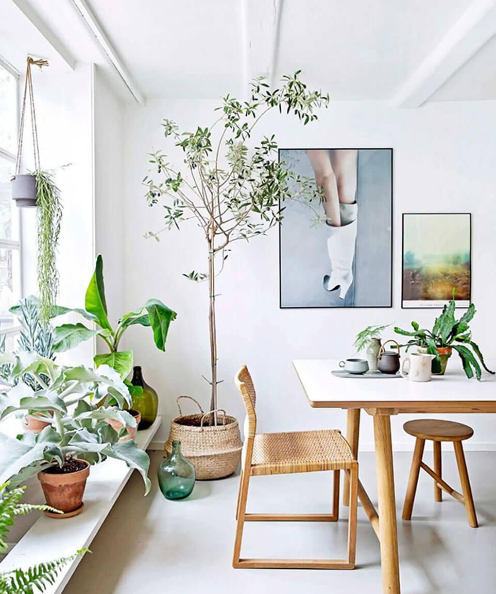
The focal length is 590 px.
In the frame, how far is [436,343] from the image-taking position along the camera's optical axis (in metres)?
2.86

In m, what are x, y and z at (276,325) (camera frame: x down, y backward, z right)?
(0.21, -4.36, 0.21)

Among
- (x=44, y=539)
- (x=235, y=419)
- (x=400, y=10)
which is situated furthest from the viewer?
(x=235, y=419)

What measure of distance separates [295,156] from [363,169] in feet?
1.68

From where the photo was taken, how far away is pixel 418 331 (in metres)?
2.91

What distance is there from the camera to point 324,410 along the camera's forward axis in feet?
14.4

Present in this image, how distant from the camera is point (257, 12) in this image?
2829 millimetres

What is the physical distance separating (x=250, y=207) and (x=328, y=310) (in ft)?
3.23

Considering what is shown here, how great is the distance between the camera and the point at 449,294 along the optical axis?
4.35m

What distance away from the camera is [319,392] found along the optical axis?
2450 millimetres

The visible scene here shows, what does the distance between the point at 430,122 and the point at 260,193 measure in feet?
4.97

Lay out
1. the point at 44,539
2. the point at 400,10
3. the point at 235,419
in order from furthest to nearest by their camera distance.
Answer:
the point at 235,419 → the point at 400,10 → the point at 44,539

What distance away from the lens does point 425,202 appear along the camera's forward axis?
4338mm

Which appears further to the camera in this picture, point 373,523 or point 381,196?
point 381,196

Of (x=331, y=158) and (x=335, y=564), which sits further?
(x=331, y=158)

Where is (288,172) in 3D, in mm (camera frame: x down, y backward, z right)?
(-893, -4201, 287)

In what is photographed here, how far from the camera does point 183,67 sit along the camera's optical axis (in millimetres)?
3670

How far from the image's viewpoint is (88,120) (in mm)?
3514

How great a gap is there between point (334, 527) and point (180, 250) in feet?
7.37

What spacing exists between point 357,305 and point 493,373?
155 centimetres

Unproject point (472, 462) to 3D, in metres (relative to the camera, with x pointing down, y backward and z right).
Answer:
(1.16, -4.10, 1.57)

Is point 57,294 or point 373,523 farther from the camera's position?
point 57,294

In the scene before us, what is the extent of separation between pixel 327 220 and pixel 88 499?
2.57m
